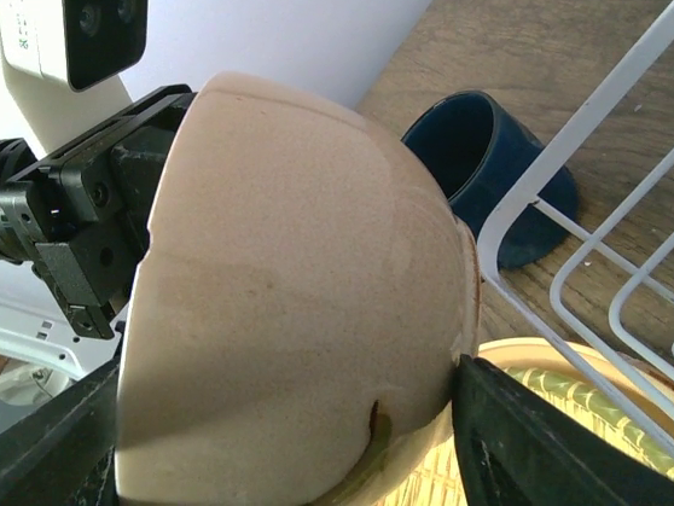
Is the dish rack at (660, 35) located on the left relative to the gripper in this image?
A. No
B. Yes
A. No
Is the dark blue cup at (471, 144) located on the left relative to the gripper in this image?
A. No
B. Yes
A. No
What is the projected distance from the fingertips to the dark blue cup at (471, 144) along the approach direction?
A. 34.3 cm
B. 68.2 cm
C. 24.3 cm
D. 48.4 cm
C. 24.3 cm
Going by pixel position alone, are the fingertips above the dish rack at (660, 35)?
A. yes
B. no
B. no
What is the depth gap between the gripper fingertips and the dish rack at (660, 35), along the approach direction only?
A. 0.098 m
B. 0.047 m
A. 0.098 m
